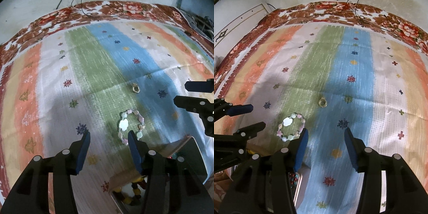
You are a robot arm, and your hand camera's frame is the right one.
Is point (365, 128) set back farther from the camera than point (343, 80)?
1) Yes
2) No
2)
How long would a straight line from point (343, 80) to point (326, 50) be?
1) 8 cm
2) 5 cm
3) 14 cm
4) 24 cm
3)
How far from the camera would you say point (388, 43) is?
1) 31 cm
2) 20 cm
1)
